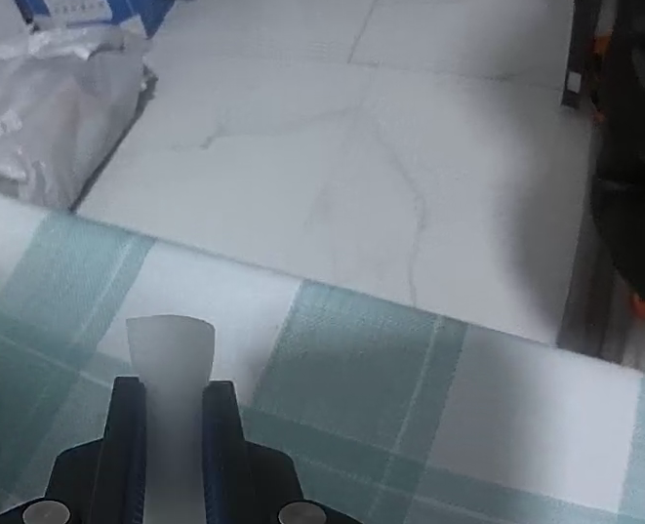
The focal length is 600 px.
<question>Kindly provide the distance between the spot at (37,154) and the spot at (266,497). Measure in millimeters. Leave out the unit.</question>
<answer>836</answer>
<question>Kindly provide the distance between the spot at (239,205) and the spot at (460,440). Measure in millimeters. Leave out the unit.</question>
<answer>679</answer>
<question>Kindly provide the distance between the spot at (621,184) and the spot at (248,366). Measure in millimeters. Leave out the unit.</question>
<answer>245</answer>
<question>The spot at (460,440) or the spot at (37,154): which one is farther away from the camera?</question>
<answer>spot at (37,154)</answer>
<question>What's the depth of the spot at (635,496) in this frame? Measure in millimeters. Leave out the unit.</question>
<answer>177</answer>
